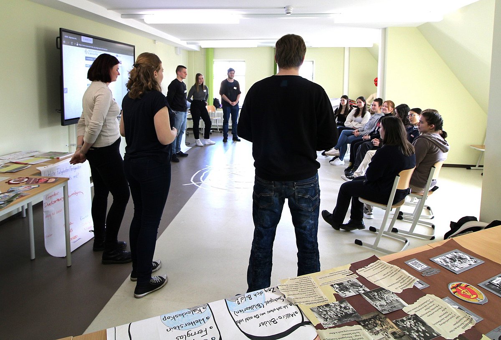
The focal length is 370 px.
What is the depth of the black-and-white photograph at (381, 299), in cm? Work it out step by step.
Edges: (361, 294), (407, 304)
Actual size ≈ 14.0 cm
Size in the image = √((407 - 361)² + (304 - 294)²) = 47 px
Distance from the camera = focal length · actual size / size in the image = 370 · 14.0 / 47 = 110.2 cm
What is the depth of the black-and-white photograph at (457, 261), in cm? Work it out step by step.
Edges: (430, 259), (484, 262)
Actual size ≈ 19.9 cm
Size in the image = √((484 - 430)² + (262 - 259)²) = 54 px
Distance from the camera = focal length · actual size / size in the image = 370 · 19.9 / 54 = 136.4 cm
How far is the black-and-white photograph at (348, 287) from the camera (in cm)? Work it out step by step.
Edges: (331, 284), (369, 290)
Actual size ≈ 12.1 cm
Size in the image = √((369 - 331)² + (290 - 284)²) = 38 px
Distance from the camera = focal length · actual size / size in the image = 370 · 12.1 / 38 = 117.8 cm
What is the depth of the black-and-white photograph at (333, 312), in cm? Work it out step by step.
Edges: (310, 308), (361, 318)
Actual size ≈ 14.2 cm
Size in the image = √((361 - 310)² + (318 - 308)²) = 52 px
Distance from the camera = focal length · actual size / size in the image = 370 · 14.2 / 52 = 101.0 cm
